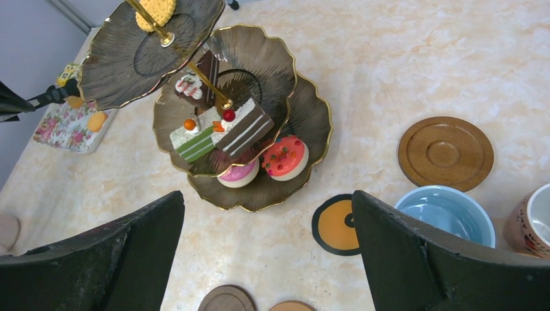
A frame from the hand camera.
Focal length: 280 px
Prompt: What's the approach distance from the fingertips to the light blue mug at (x=440, y=205)?
Response: Approx. 8.4 centimetres

Prompt: How far to go forward till I'm level with the orange-brown mug at (x=526, y=231)?
Response: Approx. 3.2 centimetres

Prompt: In this wrist-cam shot, is the light blue mug at (x=440, y=205) right of the fingers? Return a boolean.
Response: True

